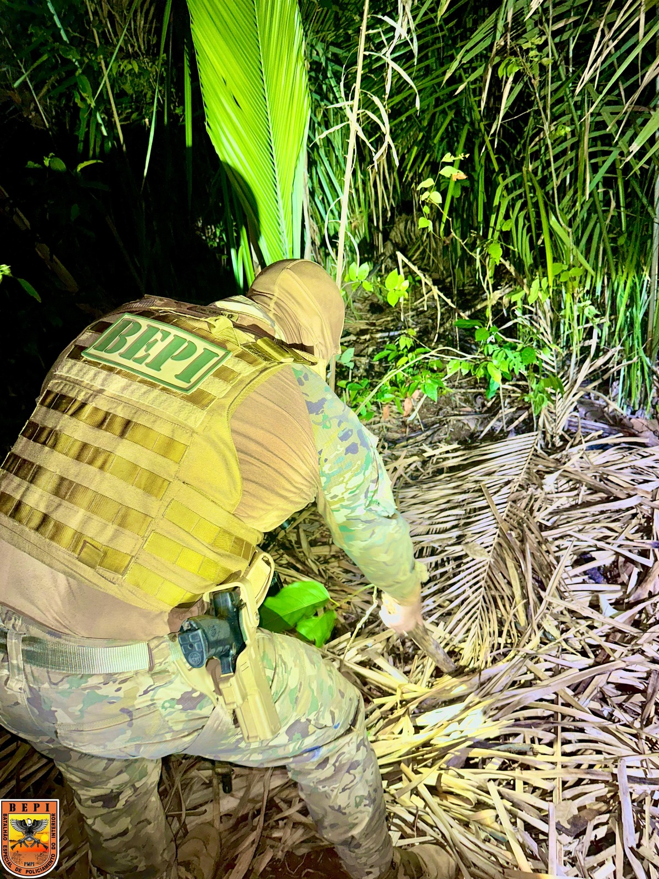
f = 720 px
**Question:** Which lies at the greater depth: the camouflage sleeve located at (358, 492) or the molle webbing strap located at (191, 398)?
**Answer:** The camouflage sleeve.

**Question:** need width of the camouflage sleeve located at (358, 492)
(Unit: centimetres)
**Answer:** 14.9 centimetres.

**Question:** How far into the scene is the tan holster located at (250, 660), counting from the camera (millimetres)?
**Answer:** 1284 millimetres.

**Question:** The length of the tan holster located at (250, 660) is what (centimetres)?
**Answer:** 34.1 centimetres.

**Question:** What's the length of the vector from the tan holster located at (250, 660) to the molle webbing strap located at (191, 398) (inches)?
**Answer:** 18.8 inches.

